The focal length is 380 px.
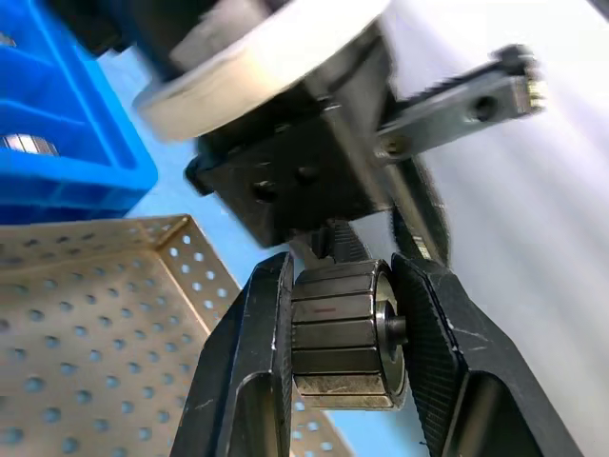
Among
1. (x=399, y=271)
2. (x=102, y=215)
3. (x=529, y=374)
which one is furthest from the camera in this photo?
(x=102, y=215)

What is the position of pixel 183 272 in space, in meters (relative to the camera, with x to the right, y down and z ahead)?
(-0.077, 0.027, 0.247)

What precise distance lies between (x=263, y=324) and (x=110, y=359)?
0.148 m

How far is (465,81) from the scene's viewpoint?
94 millimetres

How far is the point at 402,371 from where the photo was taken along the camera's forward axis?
94 millimetres

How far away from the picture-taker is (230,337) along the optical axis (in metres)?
0.066

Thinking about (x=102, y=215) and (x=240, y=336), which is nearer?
(x=240, y=336)

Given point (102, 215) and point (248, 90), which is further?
point (102, 215)

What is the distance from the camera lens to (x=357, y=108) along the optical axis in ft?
0.269

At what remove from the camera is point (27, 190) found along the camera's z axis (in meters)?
0.151

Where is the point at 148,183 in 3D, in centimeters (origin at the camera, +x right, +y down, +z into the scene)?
(-8.3, -2.7, 20.6)

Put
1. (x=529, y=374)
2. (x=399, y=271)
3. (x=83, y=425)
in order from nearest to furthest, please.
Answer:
(x=529, y=374) < (x=399, y=271) < (x=83, y=425)

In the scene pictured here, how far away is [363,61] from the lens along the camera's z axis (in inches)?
3.18

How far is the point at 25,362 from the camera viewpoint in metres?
0.153

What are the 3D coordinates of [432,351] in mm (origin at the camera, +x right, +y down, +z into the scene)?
(25, 23, 70)

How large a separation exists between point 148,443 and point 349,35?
186mm

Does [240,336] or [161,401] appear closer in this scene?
[240,336]

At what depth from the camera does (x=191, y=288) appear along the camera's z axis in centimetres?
24.6

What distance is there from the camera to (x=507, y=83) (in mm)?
85

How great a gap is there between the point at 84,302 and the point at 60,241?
0.034 meters

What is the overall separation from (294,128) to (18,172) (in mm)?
122

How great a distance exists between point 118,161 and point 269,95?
18.0cm

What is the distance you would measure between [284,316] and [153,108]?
0.155ft
